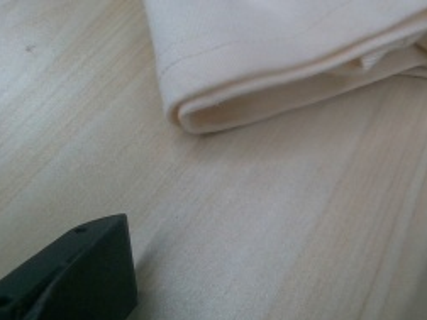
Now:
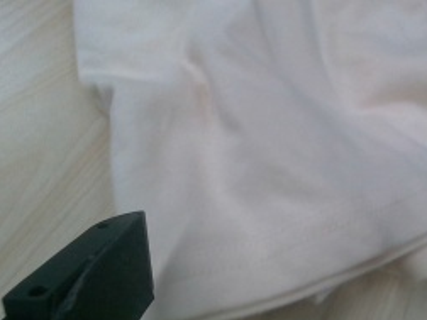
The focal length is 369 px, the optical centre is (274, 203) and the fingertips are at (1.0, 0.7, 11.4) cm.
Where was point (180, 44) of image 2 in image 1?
out of view
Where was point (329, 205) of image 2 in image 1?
out of view
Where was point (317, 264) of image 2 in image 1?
[361, 22]
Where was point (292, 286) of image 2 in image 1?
[336, 45]
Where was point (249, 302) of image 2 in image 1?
[291, 64]
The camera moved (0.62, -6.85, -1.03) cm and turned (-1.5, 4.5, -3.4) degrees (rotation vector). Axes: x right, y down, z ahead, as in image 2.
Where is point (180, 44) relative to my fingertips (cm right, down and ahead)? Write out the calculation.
Same point in image 1: out of view, so can't triangulate
Estimated depth: about 17.2 cm
Right of the camera = (x - centre x) * depth / focal length = (180 - 274) * 17.2 / 369 = -4.4 cm
Down from the camera = (y - centre y) * depth / focal length = (44 - 203) * 17.2 / 369 = -7.4 cm
Offset = (right, down, depth) - fingertips = (-4.4, -7.4, 17.2) - (1.0, 0.7, 11.4) = (-5.4, -8.1, 5.8) cm
Would closing now pinch that exact spot? no
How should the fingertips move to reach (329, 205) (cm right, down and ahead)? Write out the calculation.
Same point in image 1: out of view, so can't triangulate
Estimated depth: about 12.9 cm
Right of the camera = (x - centre x) * depth / focal length = (329 - 274) * 12.9 / 369 = 1.9 cm
Down from the camera = (y - centre y) * depth / focal length = (205 - 203) * 12.9 / 369 = 0.1 cm
Offset = (right, down, depth) - fingertips = (1.9, 0.1, 12.9) - (1.0, 0.7, 11.4) = (0.9, -0.6, 1.5) cm
Would closing now pinch that exact spot? no
